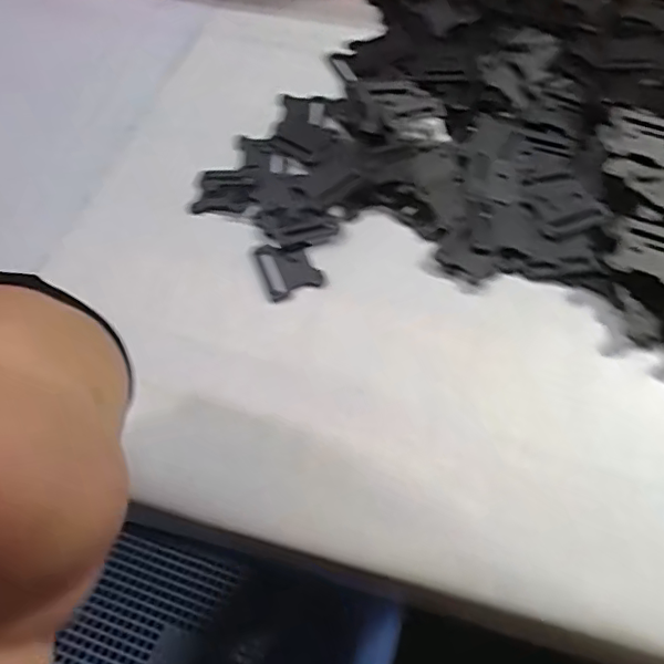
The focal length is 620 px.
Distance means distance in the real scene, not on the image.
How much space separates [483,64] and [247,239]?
10.40 inches

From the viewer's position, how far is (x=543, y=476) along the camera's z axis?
1.258 feet

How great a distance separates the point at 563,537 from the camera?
1.193 ft

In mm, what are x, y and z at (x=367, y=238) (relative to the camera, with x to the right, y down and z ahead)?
(28, -72, 476)

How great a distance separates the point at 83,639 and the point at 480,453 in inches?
13.89

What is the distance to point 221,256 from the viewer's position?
469 millimetres

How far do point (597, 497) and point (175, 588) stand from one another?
348mm

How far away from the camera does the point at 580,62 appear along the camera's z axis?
551 millimetres

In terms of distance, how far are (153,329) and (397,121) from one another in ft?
0.852

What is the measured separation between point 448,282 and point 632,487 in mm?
181

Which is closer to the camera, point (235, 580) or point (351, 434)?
point (351, 434)

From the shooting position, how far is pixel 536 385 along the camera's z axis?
1.366 ft

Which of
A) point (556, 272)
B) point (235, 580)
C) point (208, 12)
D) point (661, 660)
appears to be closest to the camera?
point (661, 660)

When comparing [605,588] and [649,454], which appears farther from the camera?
[649,454]

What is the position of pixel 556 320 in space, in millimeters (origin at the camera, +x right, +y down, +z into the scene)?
(158, -8, 439)

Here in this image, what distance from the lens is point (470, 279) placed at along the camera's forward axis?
45.4 cm

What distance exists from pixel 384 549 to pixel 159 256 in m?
0.269

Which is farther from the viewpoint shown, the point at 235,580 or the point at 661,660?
the point at 235,580

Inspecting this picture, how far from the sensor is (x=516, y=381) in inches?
16.41

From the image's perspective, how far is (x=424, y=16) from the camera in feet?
1.906

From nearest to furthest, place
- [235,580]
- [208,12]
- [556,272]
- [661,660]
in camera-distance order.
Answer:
[661,660] → [556,272] → [235,580] → [208,12]

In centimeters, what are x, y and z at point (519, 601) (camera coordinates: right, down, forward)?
(10.4, 15.0, 34.5)

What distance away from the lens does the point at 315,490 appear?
14.97 inches
